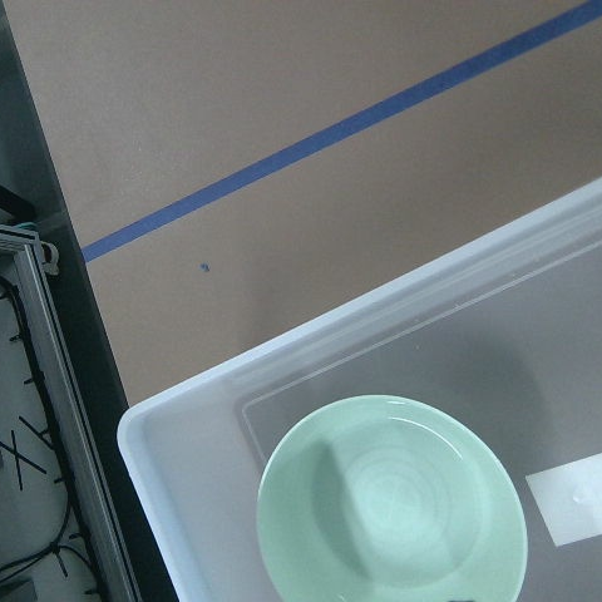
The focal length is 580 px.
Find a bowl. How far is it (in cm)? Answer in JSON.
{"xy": [386, 504], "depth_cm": 30.6}
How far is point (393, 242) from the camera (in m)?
0.312
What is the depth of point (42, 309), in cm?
128.0
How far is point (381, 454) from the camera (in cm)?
30.7
